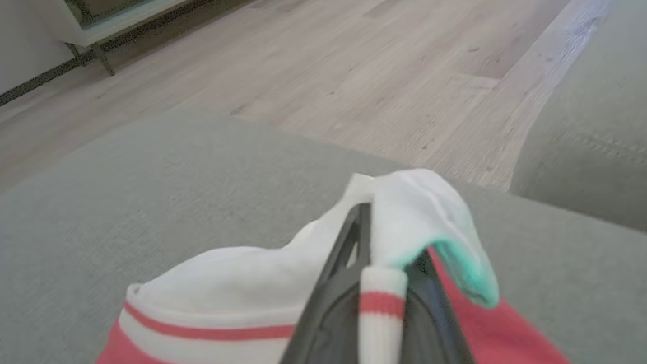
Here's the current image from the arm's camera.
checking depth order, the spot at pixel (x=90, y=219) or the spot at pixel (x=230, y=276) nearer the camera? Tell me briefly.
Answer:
The spot at pixel (x=230, y=276), it seems.
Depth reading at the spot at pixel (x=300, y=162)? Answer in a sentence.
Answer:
It's about 34.0 cm away.
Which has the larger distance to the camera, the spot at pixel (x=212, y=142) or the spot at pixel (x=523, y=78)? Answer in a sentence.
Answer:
That's the spot at pixel (x=523, y=78).
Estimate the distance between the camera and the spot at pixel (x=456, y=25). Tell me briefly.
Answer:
Somewhere near 134.1 cm.
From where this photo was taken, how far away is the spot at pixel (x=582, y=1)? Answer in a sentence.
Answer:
It's about 124.3 cm away.
